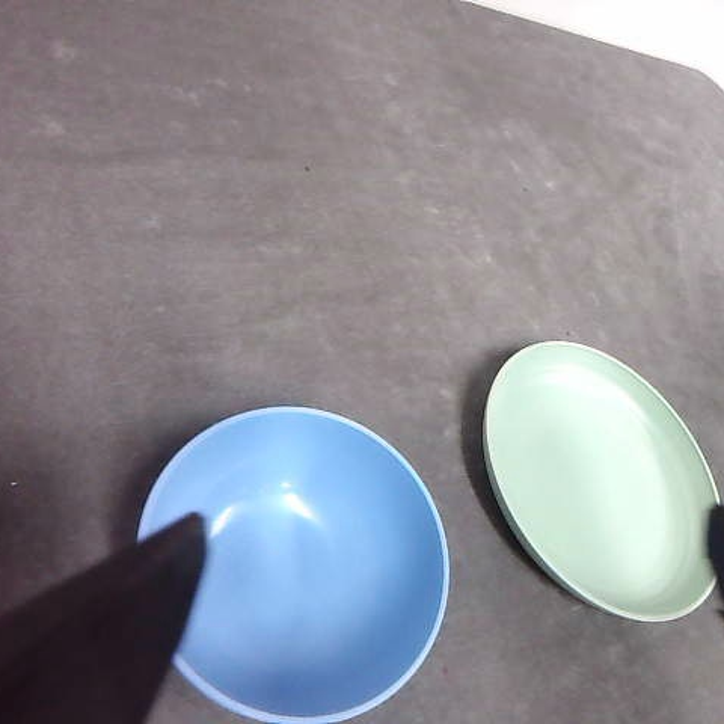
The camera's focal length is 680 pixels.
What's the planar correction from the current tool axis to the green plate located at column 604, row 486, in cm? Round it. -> 10 centimeters right; 18 centimeters down.
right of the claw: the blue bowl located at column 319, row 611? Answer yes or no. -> No.
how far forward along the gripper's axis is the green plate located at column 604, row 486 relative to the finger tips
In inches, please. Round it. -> 12 inches.
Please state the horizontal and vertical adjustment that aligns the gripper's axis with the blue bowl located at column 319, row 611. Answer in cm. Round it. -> 7 centimeters left; 16 centimeters down.
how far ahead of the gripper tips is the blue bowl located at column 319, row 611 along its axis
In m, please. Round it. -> 0.16 meters.
